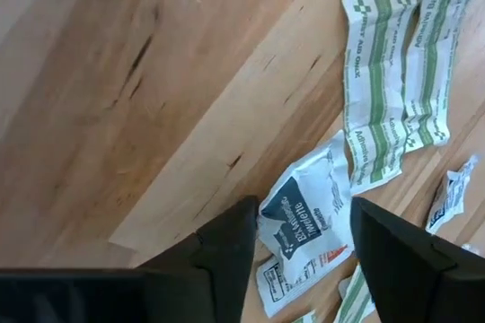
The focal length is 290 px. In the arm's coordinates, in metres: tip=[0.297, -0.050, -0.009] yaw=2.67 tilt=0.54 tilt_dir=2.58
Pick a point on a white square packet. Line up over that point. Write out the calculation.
White square packet: at (296, 228)
Spot straight below the gripper: (301, 212)
Gap right in the image ≈ -0.001 m
Gap up in the image ≈ -0.006 m
Image right, in the arm's axes = (cos(yaw), sin(yaw)) = (cos(2.67), sin(2.67)) = (-0.891, 0.454)
Image up, in the arm's axes = (-sin(yaw), cos(yaw)) = (-0.454, -0.891)
Move = gap right × image right + gap up × image up = -0.001 × (-0.891, 0.454) + (-0.006) × (-0.454, -0.891) = (0.004, 0.005) m
New position = tip + move = (0.297, -0.050) + (0.004, 0.005) = (0.301, -0.045) m
Distance to move = √(0.004² + 0.005²) = 0.006 m
Lined up before moving (within 0.02 m)? 0.006 < 0.02, so yes
